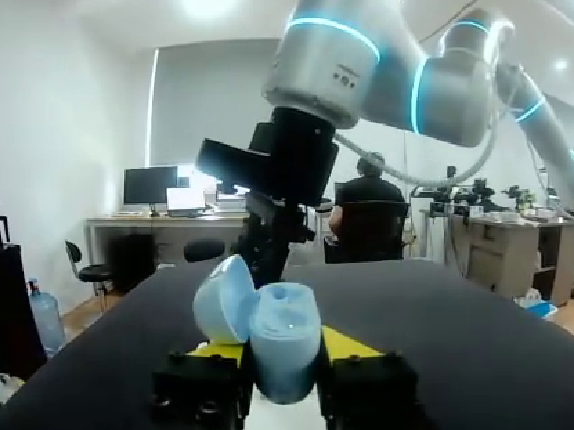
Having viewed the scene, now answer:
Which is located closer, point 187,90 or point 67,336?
point 67,336

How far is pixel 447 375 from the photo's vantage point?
229mm

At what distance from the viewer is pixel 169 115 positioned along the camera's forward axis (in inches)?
102.71

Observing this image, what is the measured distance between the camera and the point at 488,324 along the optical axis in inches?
12.51

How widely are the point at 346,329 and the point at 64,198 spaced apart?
2.257 metres

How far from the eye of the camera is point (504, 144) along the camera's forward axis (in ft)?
8.189

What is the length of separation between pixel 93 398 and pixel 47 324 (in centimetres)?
152.9

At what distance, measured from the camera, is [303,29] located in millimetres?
215

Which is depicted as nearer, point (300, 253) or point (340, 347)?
point (340, 347)

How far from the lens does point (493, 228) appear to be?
1.496 metres

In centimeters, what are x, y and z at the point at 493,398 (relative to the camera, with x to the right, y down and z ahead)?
(18.8, 16.6, 17.4)

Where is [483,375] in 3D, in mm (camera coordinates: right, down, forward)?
(201, 162, 213)

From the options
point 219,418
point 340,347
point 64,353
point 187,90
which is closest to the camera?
point 219,418

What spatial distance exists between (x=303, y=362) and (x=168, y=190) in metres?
2.306

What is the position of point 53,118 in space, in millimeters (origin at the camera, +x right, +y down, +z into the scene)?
(-1705, -718, 1531)

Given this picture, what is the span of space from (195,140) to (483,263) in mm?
2620

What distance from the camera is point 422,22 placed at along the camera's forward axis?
2.025m

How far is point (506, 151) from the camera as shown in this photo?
2.495 metres

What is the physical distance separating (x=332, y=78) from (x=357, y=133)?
2.731 m

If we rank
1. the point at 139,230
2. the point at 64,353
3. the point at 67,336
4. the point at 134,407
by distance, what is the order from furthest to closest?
the point at 139,230 > the point at 67,336 > the point at 64,353 > the point at 134,407

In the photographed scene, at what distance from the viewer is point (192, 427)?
67 mm

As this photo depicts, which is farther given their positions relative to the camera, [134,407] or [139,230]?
[139,230]

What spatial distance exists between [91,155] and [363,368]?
8.770ft
